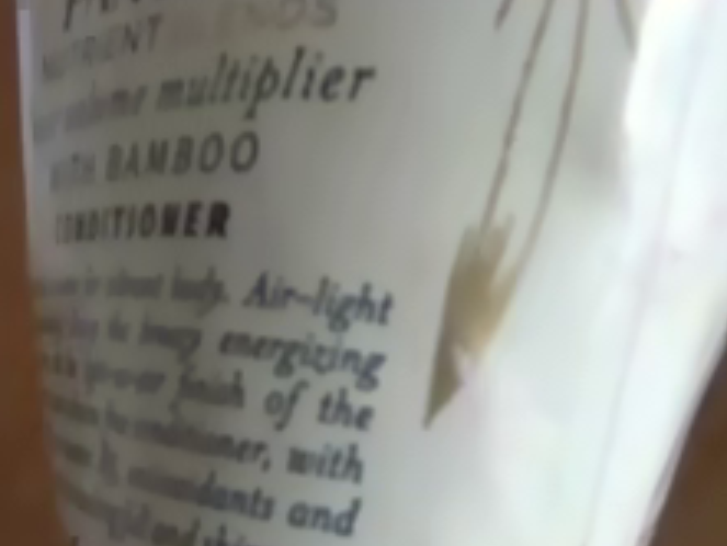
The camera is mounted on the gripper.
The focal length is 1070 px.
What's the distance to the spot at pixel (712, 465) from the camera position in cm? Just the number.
29.4
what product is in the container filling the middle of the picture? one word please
conditioner
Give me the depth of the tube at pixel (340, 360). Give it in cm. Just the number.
6.1
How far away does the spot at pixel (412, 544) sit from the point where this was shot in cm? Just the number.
6.1
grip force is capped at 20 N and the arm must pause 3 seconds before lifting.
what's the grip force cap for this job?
20 N
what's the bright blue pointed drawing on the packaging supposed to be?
it's not blue, it's brownish gold
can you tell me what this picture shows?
a blurry close-up of a white container of conditioner with bamboo, with dark printed text and a brownish plant-like design, against a brown background.
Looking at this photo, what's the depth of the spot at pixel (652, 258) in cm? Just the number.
6.4
